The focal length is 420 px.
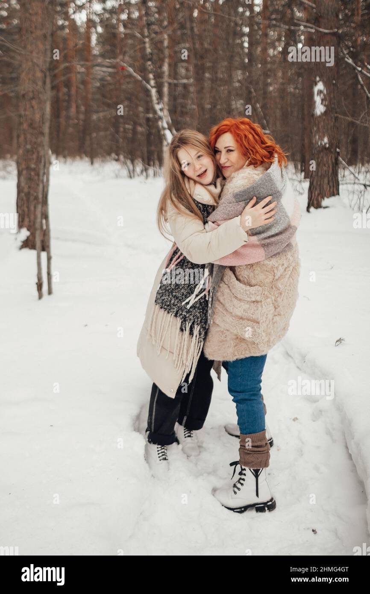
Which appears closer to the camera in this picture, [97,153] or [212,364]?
[212,364]

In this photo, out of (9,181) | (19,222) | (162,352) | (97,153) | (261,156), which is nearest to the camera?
(261,156)

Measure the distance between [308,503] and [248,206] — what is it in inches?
55.5

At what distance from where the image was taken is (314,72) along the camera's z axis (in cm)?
662

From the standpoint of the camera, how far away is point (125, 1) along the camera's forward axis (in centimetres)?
1265

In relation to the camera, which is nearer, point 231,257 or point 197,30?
point 231,257

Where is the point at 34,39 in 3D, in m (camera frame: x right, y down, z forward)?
(-1.72, -2.95, 4.78)

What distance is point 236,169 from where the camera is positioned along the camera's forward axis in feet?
5.91

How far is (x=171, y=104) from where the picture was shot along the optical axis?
1402 centimetres

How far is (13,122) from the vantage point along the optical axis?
965 inches

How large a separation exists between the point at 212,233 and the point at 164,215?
31cm

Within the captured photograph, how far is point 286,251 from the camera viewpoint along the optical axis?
5.79 ft

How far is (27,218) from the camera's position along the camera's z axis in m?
5.14

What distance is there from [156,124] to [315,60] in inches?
366

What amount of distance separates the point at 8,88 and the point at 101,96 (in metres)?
17.0

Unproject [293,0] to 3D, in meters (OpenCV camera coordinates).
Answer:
(2.05, -5.59, 7.88)

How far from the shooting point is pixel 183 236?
172cm

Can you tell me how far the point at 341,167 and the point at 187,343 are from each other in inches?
360

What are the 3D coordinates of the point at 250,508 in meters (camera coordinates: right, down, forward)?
(0.31, 1.00, 1.97)

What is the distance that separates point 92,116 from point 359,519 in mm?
21151

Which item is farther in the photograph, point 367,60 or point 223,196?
point 367,60

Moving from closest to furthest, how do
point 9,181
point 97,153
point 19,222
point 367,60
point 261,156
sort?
point 261,156 < point 19,222 < point 367,60 < point 9,181 < point 97,153

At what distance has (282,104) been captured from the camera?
565 inches
